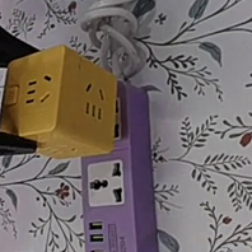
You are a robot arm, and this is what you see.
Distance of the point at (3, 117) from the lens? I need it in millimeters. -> 293 millimeters
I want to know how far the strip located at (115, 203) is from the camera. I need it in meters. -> 0.326 meters
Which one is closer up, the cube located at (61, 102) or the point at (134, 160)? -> the cube located at (61, 102)
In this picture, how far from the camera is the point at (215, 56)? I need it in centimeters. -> 33.3 centimeters
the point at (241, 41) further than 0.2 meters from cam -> yes
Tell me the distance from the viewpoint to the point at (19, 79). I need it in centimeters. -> 29.4 centimeters
